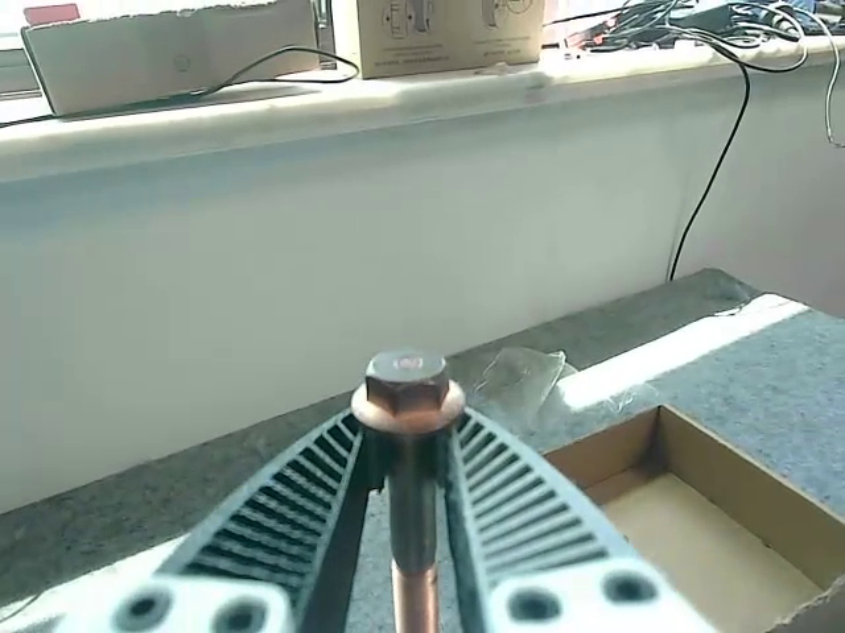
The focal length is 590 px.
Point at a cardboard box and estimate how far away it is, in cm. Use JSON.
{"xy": [394, 38], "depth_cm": 49.2}
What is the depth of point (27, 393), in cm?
43.0
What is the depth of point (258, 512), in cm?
9.7
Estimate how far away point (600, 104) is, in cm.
58.4
